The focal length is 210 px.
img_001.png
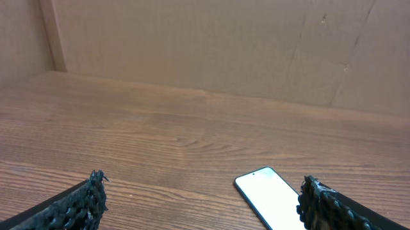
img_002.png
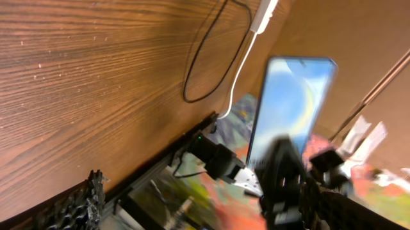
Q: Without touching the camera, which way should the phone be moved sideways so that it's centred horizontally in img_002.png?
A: left
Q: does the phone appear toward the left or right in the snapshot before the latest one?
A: right
